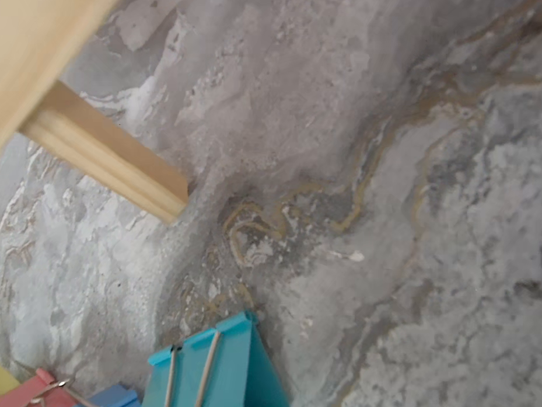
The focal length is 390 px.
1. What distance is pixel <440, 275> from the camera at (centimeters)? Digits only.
11
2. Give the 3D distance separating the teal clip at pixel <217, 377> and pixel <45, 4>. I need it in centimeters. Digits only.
11
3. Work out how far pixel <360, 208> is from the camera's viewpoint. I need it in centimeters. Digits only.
12
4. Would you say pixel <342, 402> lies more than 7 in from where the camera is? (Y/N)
N
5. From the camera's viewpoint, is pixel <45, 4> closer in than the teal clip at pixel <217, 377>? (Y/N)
Y
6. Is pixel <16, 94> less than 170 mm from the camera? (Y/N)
Y
